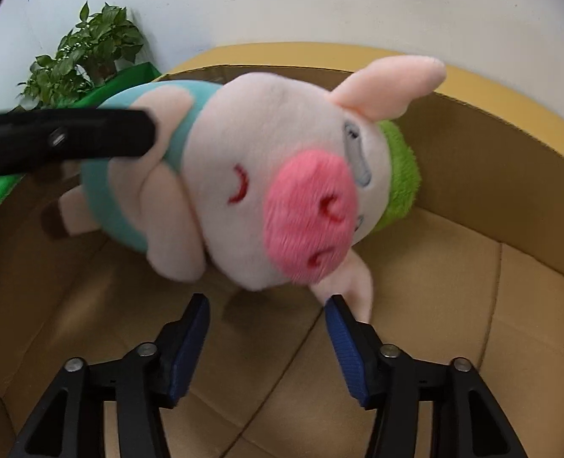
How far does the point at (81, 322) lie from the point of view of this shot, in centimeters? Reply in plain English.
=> From the lens, the point at (81, 322) is about 13.3 centimeters away.
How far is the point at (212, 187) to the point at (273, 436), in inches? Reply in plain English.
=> Measured point to point, the point at (212, 187) and the point at (273, 436) are 4.2 inches apart.
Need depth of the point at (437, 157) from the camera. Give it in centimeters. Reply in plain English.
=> Measured from the camera, the point at (437, 157) is 11.9 centimeters away.
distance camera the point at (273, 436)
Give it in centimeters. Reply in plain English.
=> The z-distance from the camera to the point at (273, 436) is 8.9 centimeters.
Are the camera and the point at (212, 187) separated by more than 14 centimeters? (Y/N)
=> N
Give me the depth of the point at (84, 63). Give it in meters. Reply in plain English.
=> The point at (84, 63) is at a depth of 0.510 meters.
